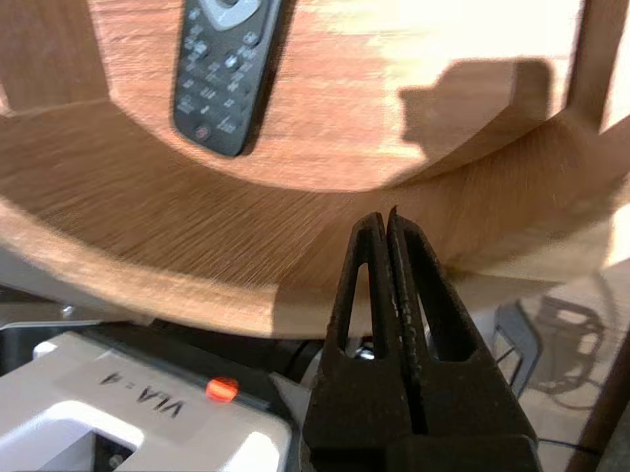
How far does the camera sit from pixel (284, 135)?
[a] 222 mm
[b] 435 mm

[a] 222 mm

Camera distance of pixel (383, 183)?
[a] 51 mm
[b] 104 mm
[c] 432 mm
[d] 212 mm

[d] 212 mm

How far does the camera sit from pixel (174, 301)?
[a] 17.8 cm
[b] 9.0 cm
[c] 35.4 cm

[a] 17.8 cm

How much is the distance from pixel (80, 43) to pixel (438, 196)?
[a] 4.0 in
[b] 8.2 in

[b] 8.2 in

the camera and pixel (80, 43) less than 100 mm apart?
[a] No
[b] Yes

[a] No

